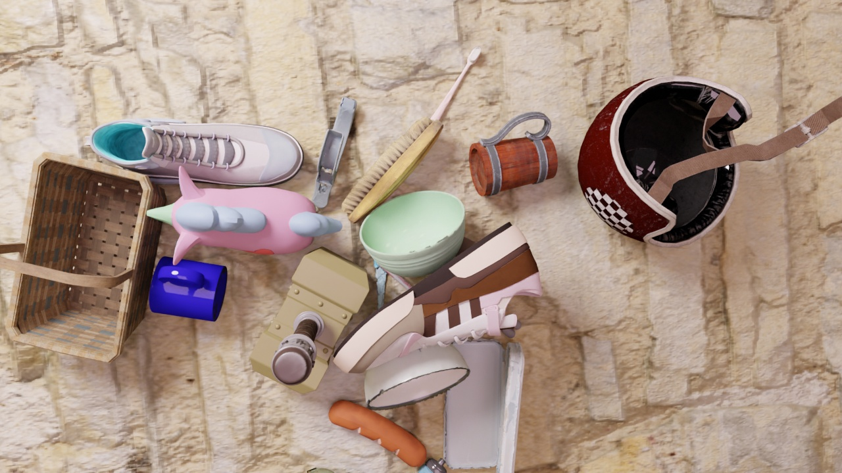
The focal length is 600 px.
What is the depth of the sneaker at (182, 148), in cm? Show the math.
Edge pixels: (86, 144), (303, 157)
Real size across the view ≈ 28.7 cm
Apparent size = √((303 − 86)² + (157 − 144)²) = 217 px
Distance = focal length × real size / apparent size = 600 × 28.7 / 217 = 79.4 cm
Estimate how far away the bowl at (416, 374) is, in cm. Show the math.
Edge pixels: (364, 397), (464, 359)
Real size across the view ≈ 15.2 cm
Apparent size = √((464 − 364)² + (397 − 359)²) = 107 px
Distance = focal length × real size / apparent size = 600 × 15.2 / 107 = 85.2 cm
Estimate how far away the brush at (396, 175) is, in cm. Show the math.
Edge pixels: (438, 120), (349, 220)
Real size across the view ≈ 19.4 cm
Apparent size = √((438 − 349)² + (220 − 120)²) = 134 px
Distance = focal length × real size / apparent size = 600 × 19.4 / 134 = 86.9 cm
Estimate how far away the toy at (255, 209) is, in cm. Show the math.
Edge pixels: (146, 213), (341, 228)
Real size across the view ≈ 25.9 cm
Apparent size = √((341 − 146)² + (228 − 213)²) = 196 px
Distance = focal length × real size / apparent size = 600 × 25.9 / 196 = 79.3 cm
